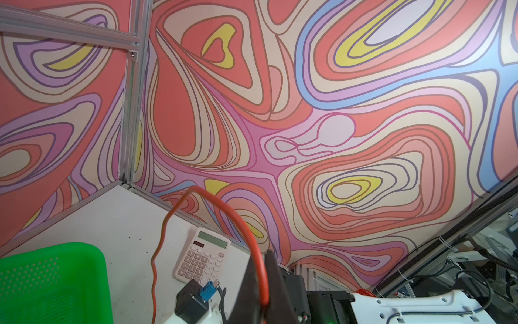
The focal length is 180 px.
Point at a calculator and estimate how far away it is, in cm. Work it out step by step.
Location: (202, 260)
Edges: (185, 251), (222, 267)
Apparent size = sqrt((222 - 185)**2 + (267 - 251)**2) = 40 px
Real size ~ 12.1 cm
Depth = focal length * real size / apparent size = 180 * 12.1 / 40 = 54.5 cm
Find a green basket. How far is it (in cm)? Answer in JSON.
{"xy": [54, 288], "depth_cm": 38.2}
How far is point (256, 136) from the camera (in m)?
0.537
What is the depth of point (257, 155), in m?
0.560
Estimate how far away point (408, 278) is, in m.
0.593
